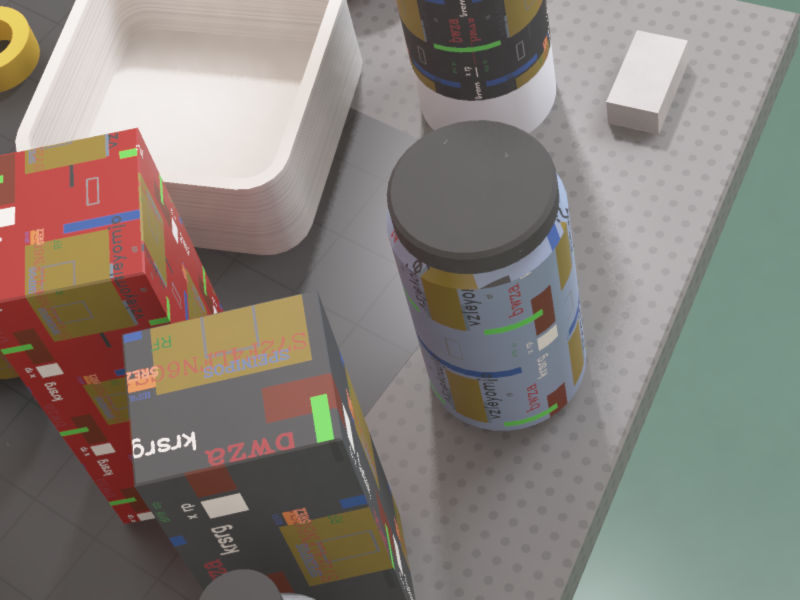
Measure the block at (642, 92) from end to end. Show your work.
Actual span ~ 5.5 cm
Opposite edges: (628, 127), (665, 36)
Span in the image = sqrt((665 - 628)**2 + (127 - 36)**2) = 98 px
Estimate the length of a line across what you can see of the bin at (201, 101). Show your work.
Actual span ~ 16.3 cm
Opposite edges: (52, 53), (337, 145)
Span in the image = sqrt((337 - 52)**2 + (145 - 53)**2) = 299 px
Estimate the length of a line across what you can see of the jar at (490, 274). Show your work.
Actual span ~ 7.6 cm
Opposite edges: (406, 299), (573, 251)
Span in the image = sqrt((573 - 406)**2 + (299 - 251)**2) = 174 px
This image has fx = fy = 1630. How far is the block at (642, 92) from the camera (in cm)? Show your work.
Depth = focal length * actual span / span in the image = 1630 * 5.5 / 98 = 91.5 cm
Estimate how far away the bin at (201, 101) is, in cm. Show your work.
Depth = focal length * actual span / span in the image = 1630 * 16.3 / 299 = 88.9 cm
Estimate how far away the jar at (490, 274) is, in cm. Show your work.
Depth = focal length * actual span / span in the image = 1630 * 7.6 / 174 = 71.2 cm
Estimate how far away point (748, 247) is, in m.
1.636
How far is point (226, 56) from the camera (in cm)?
94.7
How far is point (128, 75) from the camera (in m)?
0.951
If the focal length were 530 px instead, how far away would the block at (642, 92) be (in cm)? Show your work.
Depth = focal length * actual span / span in the image = 530 * 5.5 / 98 = 29.7 cm
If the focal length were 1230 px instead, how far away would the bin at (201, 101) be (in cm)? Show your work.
Depth = focal length * actual span / span in the image = 1230 * 16.3 / 299 = 67.1 cm
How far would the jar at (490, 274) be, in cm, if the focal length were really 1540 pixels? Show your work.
Depth = focal length * actual span / span in the image = 1540 * 7.6 / 174 = 67.3 cm
